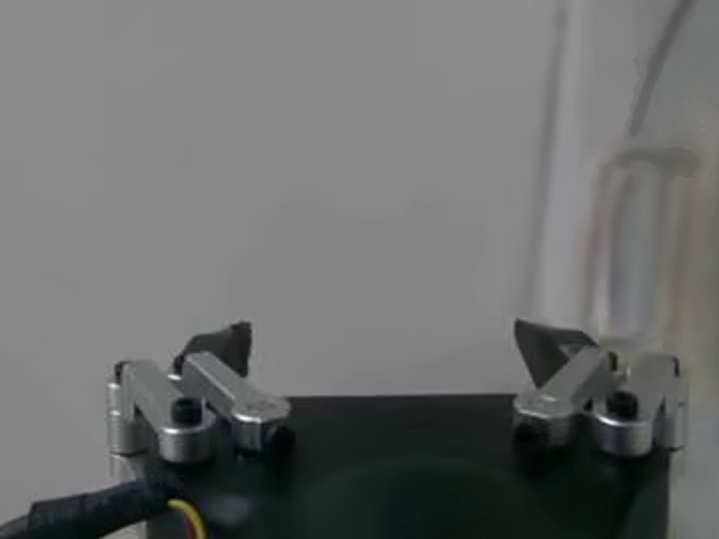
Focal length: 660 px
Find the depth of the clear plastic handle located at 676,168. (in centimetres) 33.9 centimeters
